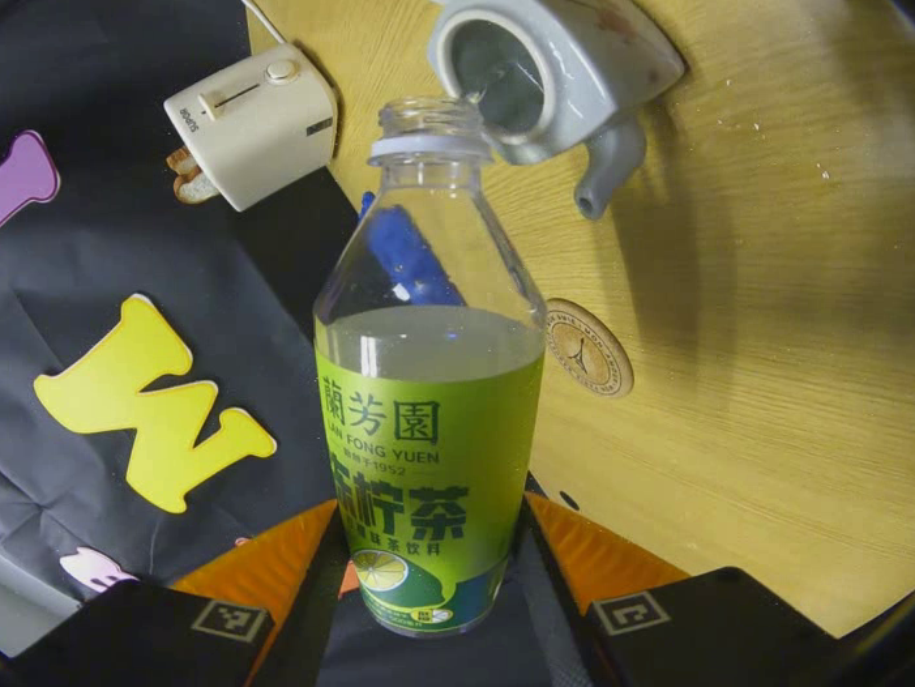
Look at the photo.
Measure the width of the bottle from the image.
5.1 centimeters.

